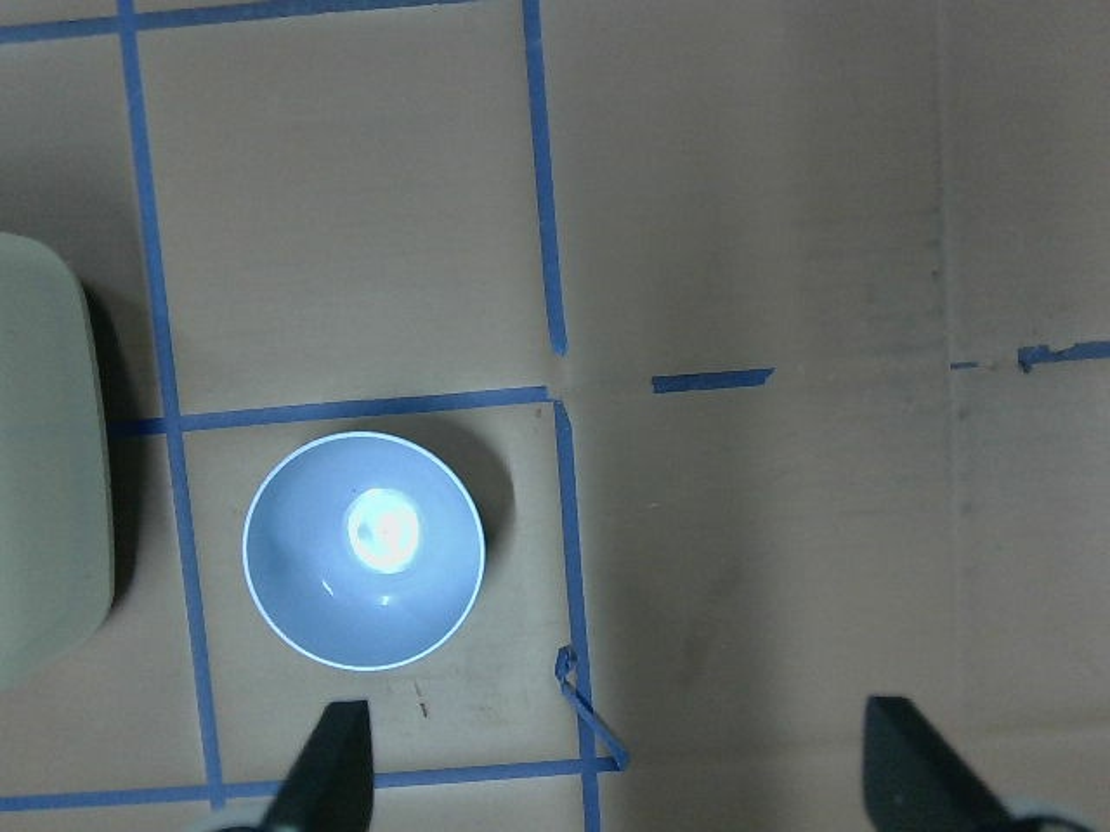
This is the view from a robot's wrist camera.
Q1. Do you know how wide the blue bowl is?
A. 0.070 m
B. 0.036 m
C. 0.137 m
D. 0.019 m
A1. C

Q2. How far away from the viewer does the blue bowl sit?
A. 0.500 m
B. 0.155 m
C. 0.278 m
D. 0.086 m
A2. A

